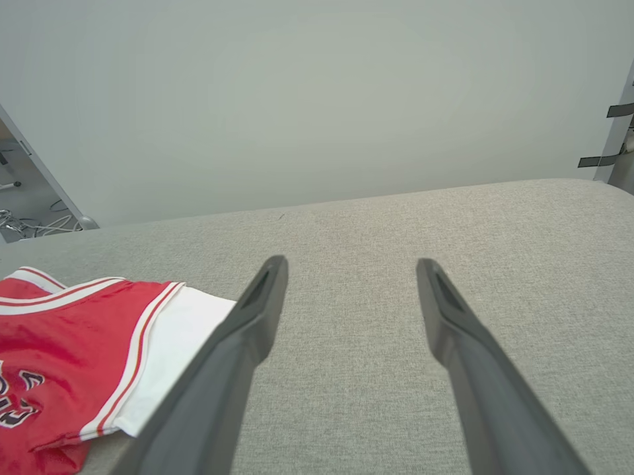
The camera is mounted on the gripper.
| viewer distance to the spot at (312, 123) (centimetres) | 60 |
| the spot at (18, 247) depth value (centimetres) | 55 |
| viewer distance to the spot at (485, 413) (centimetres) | 6 |
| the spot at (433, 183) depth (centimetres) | 64 |
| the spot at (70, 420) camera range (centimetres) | 23 |
